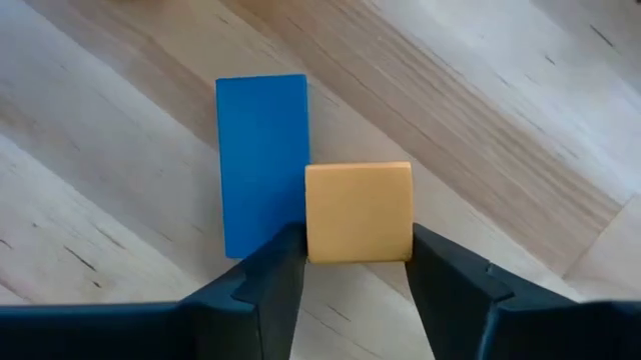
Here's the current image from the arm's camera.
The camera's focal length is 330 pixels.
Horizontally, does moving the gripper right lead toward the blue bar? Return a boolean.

False

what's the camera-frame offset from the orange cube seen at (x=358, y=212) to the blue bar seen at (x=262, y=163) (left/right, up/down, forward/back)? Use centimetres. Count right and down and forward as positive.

-2.9, -1.4, 1.4

